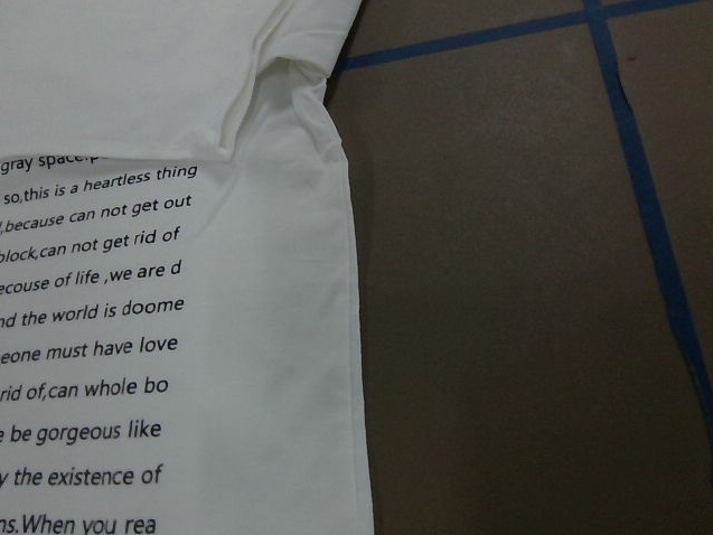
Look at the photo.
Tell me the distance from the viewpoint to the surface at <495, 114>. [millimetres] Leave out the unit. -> 293
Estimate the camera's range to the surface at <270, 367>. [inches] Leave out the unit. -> 10.4
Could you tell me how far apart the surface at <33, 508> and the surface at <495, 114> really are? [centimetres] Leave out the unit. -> 32.4
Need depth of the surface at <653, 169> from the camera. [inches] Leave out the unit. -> 10.2
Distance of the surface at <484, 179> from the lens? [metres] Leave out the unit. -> 0.279
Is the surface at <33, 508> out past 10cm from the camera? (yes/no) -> Yes
